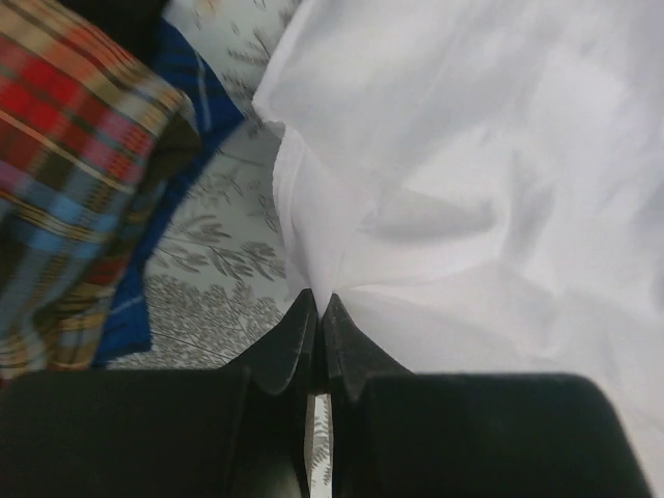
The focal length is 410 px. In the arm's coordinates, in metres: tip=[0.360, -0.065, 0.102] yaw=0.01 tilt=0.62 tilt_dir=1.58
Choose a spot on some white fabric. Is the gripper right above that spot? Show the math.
White fabric: pixel (469, 170)
Going straight down, the gripper lands at: (321, 272)
Error right in the picture ≈ 0.075 m
Error up in the picture ≈ 0.044 m
Picture right, in the arm's axes = (cos(yaw), sin(yaw)) = (cos(0.01), sin(0.01)) = (1.000, 0.010)
Picture up, in the arm's axes = (-sin(yaw), cos(yaw)) = (-0.010, 1.000)
Move = error right × picture right + error up × picture up = 0.075 × (1.000, 0.010) + 0.044 × (-0.010, 1.000) = (0.075, 0.045) m
Target = tip + move = (0.360, -0.065) + (0.075, 0.045) = (0.435, -0.020) m
Length of the move = √(0.075² + 0.045²) = 0.087 m
Lined up (within 0.02 m)? 0.087 ≥ 0.02, so no
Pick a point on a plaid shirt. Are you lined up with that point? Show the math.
Plaid shirt: pixel (86, 113)
Going straight down, the gripper lands at: (321, 272)
Error right in the picture ≈ -0.072 m
Error up in the picture ≈ 0.066 m
Picture right, in the arm's axes = (cos(yaw), sin(yaw)) = (cos(0.01), sin(0.01)) = (1.000, 0.010)
Picture up, in the arm's axes = (-sin(yaw), cos(yaw)) = (-0.010, 1.000)
Move = error right × picture right + error up × picture up = -0.072 × (1.000, 0.010) + 0.066 × (-0.010, 1.000) = (-0.073, 0.065) m
Target = tip + move = (0.360, -0.065) + (-0.073, 0.065) = (0.287, 0.000) m
Length of the move = √((-0.073)² + 0.065²) = 0.098 m
Lined up (within 0.02 m)? 0.098 ≥ 0.02, so no
